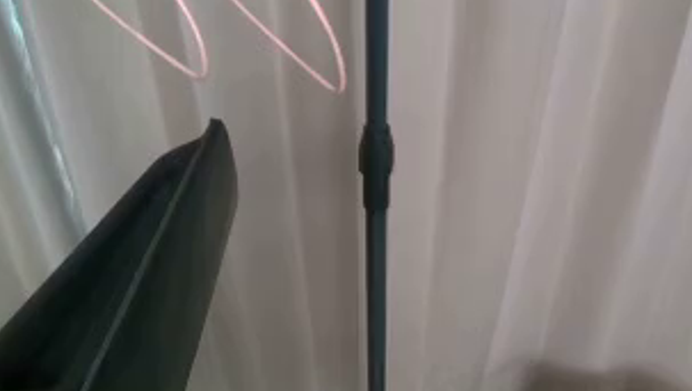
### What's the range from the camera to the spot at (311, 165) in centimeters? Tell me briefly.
Roughly 103.9 cm from the viewpoint.

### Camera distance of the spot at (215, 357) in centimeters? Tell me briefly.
Its depth is about 132.0 cm.

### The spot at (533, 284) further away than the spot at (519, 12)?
Yes.

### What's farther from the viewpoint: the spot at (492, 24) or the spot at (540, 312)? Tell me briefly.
The spot at (540, 312) is deeper.

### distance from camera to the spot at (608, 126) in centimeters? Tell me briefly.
94.7 cm or so.

